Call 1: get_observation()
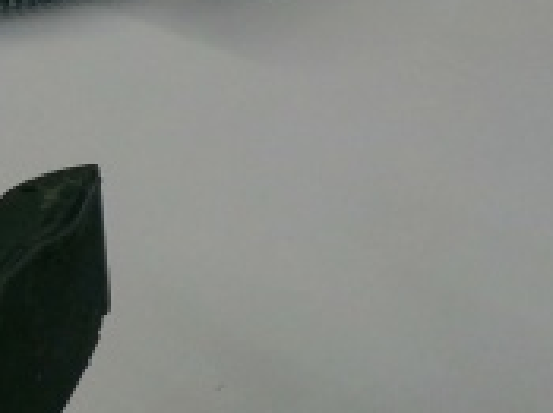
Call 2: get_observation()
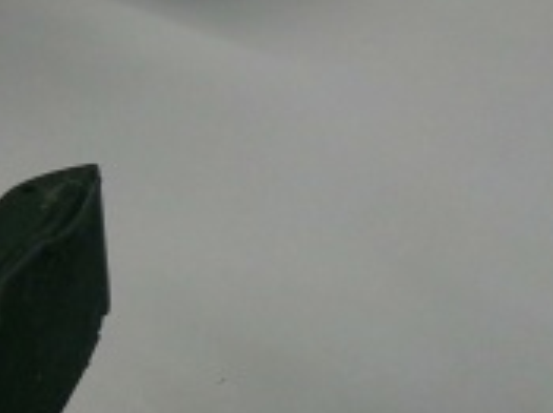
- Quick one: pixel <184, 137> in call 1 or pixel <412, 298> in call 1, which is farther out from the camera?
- Pixel <184, 137> in call 1 is the more distant one.
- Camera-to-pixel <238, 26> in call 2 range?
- It's roughly 11.6 in from the lens.
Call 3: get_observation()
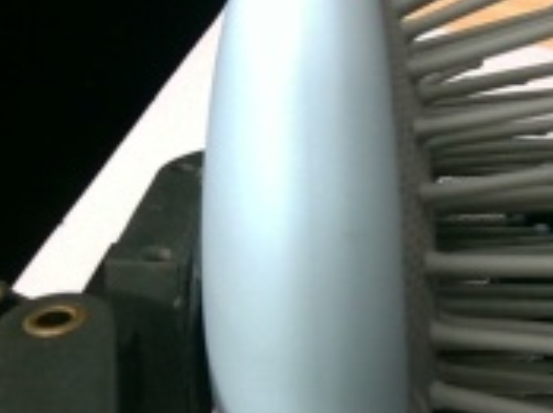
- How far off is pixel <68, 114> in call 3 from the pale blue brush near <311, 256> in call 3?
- It's about 51.3 in.
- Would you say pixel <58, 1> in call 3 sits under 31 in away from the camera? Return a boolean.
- False
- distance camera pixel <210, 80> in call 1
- 11.0 in or so.
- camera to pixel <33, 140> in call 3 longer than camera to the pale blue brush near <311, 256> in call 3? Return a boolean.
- True
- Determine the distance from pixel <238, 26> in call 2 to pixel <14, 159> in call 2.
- It comes to 4.3 in.
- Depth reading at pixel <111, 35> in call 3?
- I'd estimate 52.1 in.
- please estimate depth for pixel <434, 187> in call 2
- Estimated at 8.7 in.
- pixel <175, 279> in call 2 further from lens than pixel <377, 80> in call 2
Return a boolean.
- False
